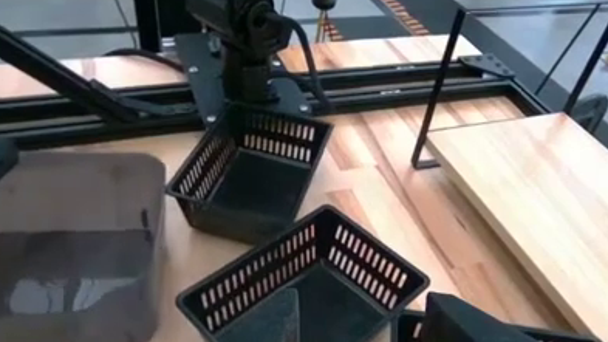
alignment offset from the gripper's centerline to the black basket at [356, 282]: 2 centimetres to the right, 15 centimetres down
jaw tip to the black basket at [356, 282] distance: 33 centimetres
